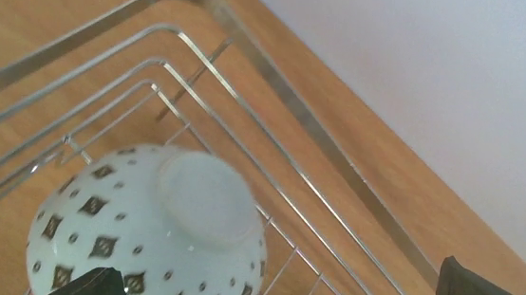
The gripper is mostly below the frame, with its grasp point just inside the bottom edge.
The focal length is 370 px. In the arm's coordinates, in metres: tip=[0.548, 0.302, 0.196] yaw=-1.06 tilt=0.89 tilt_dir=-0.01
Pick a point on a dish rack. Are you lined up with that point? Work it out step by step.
Dish rack: pixel (79, 130)
Where the gripper would land if lowered straight down: (195, 280)
Error right in the image ≈ -0.047 m
Error up in the image ≈ 0.088 m
Image right, in the arm's axes = (cos(yaw), sin(yaw)) = (cos(-1.06), sin(-1.06)) = (0.489, -0.872)
Image up, in the arm's axes = (-sin(yaw), cos(yaw)) = (0.872, 0.489)
Move = error right · image right + error up · image up = -0.047 · (0.489, -0.872) + 0.088 · (0.872, 0.489) = (0.054, 0.084) m
New position = tip + move = (0.548, 0.302) + (0.054, 0.084) = (0.602, 0.386) m
Distance to move = √(0.054² + 0.084²) = 0.100 m
Lined up (within 0.02 m)? 0.100 ≥ 0.02, so no
